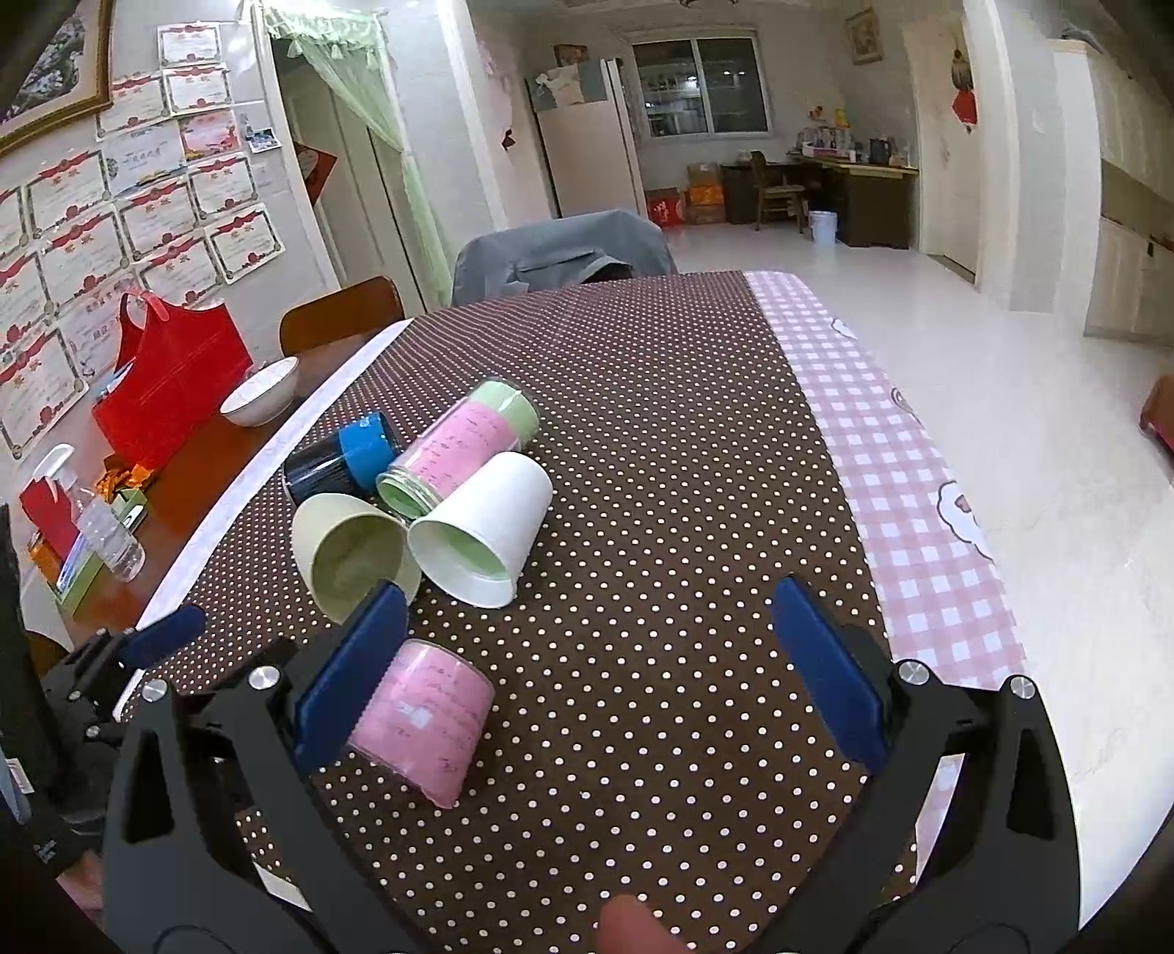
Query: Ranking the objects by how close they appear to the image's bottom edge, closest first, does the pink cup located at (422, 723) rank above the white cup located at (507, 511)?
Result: yes
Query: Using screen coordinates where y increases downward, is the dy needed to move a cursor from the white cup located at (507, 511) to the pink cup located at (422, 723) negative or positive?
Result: positive
